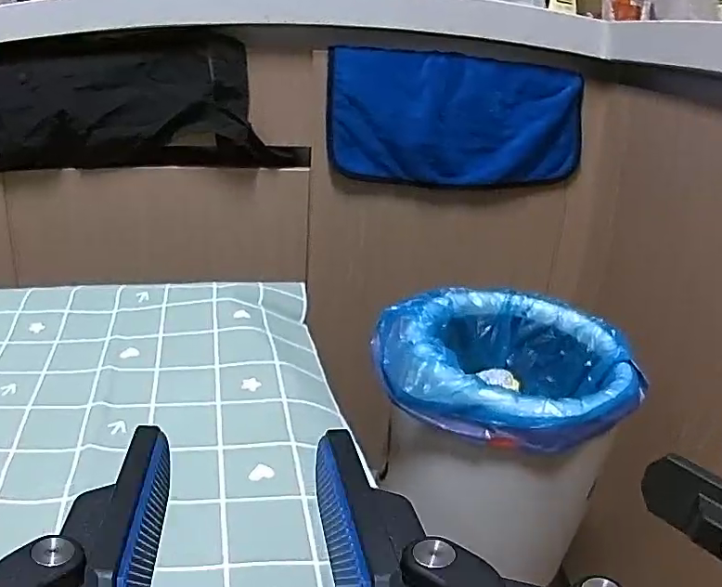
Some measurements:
Input: what is distance of the black cloth at <43, 117> to the camera
Give it in centimeters.
Output: about 63.9 cm
Input: Depth reading at the counter at <143, 14>? Give it in centimeters.
Output: about 60.6 cm
Input: Which is further into the scene, the blue towel at <455, 117> or the spot at <695, 366>?
Output: the blue towel at <455, 117>
Input: How far from the camera would you say the blue bag at <505, 358> is? Give it in centimeters.
Output: about 63.0 cm
Input: Guess how far the spot at <105, 414> is from the lens. Give it in centimeters.
Output: about 36.8 cm
Input: Looking at this photo, what's the depth of the spot at <96, 453>? Give it in centimeters.
Output: about 32.9 cm
Input: How long would a straight line from the counter at <143, 14> to the blue bag at <505, 358> be? Give it in centimeters.
Output: about 59.3 cm
